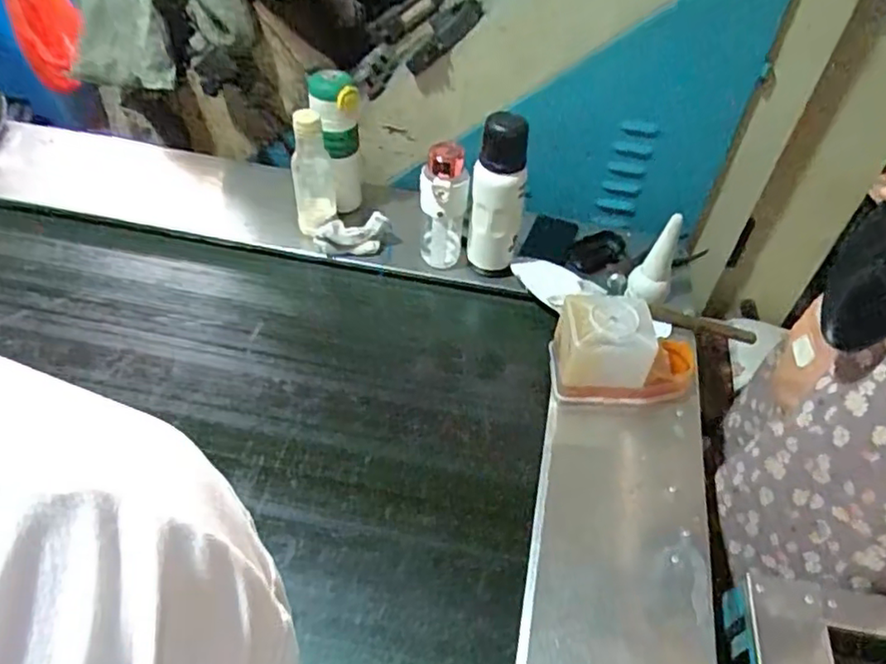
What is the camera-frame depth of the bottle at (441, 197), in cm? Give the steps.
Edge pixels: (444, 141), (444, 270)
Physical size across the line of sight ≈ 19.8 cm
Size in the image = 270 − 141 = 129 px
Focal length ≈ 650 px
Distance from the camera = focal length × physical size ÷ size in the image = 650 × 19.8 ÷ 129 = 99.8 cm
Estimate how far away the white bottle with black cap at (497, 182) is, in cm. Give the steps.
Edge pixels: (504, 110), (491, 274)
Physical size across the line of sight ≈ 24.6 cm
Size in the image = √((504 − 491)² + (274 − 110)²) = 165 px
Distance from the camera = focal length × physical size ÷ size in the image = 650 × 24.6 ÷ 165 = 96.9 cm
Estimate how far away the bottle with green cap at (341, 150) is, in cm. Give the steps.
Edge pixels: (321, 69), (359, 207)
Physical size across the line of sight ≈ 23.2 cm
Size in the image = √((359 − 321)² + (207 − 69)²) = 143 px
Distance from the camera = focal length × physical size ÷ size in the image = 650 × 23.2 ÷ 143 = 105.5 cm
